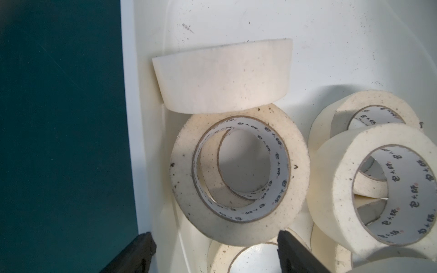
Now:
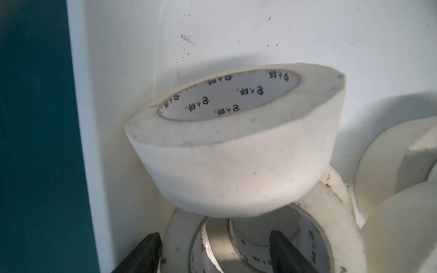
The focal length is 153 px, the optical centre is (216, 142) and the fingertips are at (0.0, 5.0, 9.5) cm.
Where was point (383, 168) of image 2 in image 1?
[323, 126]
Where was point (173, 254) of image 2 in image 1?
[180, 159]
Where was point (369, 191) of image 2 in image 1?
[316, 144]
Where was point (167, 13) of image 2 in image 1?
[173, 6]
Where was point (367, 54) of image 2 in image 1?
[313, 55]
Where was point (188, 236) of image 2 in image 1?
[192, 145]
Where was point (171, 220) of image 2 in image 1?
[179, 134]
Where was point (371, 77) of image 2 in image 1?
[315, 70]
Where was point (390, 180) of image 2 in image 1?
[327, 131]
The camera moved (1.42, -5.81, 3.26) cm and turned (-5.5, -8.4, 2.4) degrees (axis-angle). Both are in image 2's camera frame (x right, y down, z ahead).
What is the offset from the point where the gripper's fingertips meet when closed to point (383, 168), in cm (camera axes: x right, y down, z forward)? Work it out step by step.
In image 1: (323, 126)
Lens distortion: small
Without the rotation = (323, 126) rotated by (5.5, 8.4, -2.4) degrees = (362, 102)
Disparity in y = 102 - 168 = -66 px
Pixels from centre = 102 - 142 = -40 px
Depth = (focal length * move down - pixels from centre * move ahead) / disparity = (153 * (-5.81) - (-40) * 3.26) / (-66) = (-888.93 - (-130.4)) / (-66) = -758.53 / (-66) = 11.5 cm
Right of the camera: about 12.6 cm
Down from the camera: about 1.8 cm
Offset = (right, down, depth) - fingertips = (12.6, 1.8, 11.5) - (0.0, 5.0, 9.5) = (12.6, -3.2, 2.0) cm
Between the fingers? no
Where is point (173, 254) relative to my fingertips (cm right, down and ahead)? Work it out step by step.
In image 1: (180, 159)
Lens distortion: small
Without the rotation = (180, 159) rotated by (5.5, 8.4, -2.4) degrees = (204, 145)
Disparity in y = 145 - 254 = -109 px
Pixels from centre = 145 - 142 = 3 px
Depth = (focal length * move down - pixels from centre * move ahead) / disparity = (153 * (-5.81) - 3 * 3.26) / (-109) = (-888.93 - 9.78) / (-109) = -898.71 / (-109) = 8.2 cm
Right of the camera: about -2.3 cm
Down from the camera: about 5.6 cm
Offset = (right, down, depth) - fingertips = (-2.3, 5.6, 8.2) - (0.0, 5.0, 9.5) = (-2.3, 0.6, -1.3) cm
Between the fingers? maybe
